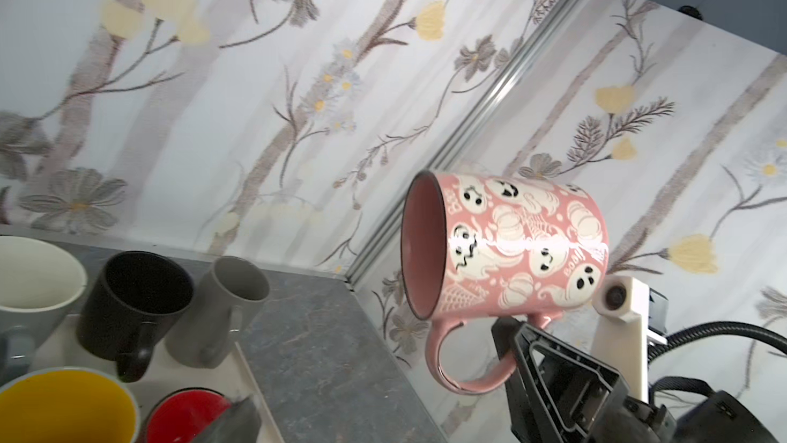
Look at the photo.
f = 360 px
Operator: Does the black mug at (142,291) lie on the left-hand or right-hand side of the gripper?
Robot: Left
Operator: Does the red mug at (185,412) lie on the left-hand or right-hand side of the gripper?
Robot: Left
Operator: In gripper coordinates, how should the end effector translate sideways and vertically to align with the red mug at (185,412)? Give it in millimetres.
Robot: 219 mm to the left, 213 mm down
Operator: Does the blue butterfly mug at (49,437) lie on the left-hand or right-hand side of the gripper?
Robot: Left
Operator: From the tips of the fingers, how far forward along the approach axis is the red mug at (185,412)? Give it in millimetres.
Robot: 152 mm
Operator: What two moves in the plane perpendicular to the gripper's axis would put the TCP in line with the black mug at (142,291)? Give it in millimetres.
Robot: 317 mm to the left, 169 mm down
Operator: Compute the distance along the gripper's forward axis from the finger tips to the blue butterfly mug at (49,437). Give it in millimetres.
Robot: 96 mm
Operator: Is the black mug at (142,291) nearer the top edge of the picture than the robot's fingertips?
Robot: Yes
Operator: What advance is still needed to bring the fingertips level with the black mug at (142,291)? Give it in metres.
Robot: 0.259 m
